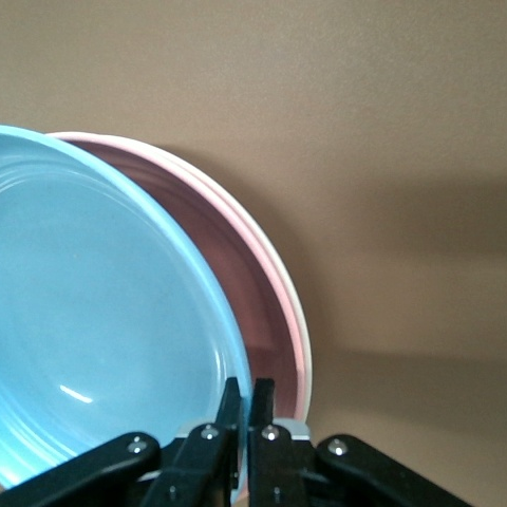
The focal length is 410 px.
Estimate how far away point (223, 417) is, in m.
0.129
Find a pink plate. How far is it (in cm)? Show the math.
Position in the image: (275, 318)
Endpoints: (119, 136), (312, 374)
Size in pixels = √((312 - 119)² + (374 - 136)²) = 306 px
Real size ≈ 12.4 cm
Depth = focal length · real size / size in pixels = 410 · 12.4 / 306 = 16.6 cm
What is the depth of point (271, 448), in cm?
11.0
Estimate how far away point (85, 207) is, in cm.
15.4
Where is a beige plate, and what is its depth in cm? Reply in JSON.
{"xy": [296, 306], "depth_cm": 16.2}
